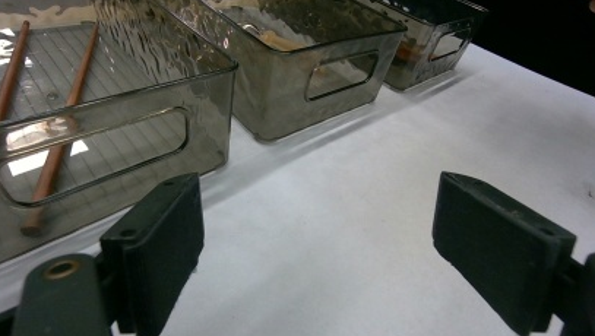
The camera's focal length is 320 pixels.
Give me the range from the camera to the surface at [282, 330].
=> 0.154 m
Range to the surface at [493, 142]?
=> 0.321 m
Tell me the distance from the viewpoint to the surface at [301, 146].
=> 0.258 m
For this image, determine the depth of the surface at [383, 187].
=> 0.242 m
I want to know how far the surface at [328, 123] is from the surface at [301, 146].
=> 0.045 m
I want to know how far the surface at [171, 189] is from the camera.
=> 0.084 m
Distance of the surface at [328, 123] from camera < 0.2 m?
=> Nope
How far is the surface at [493, 142] away from the surface at [282, 330]?
=> 0.284 m
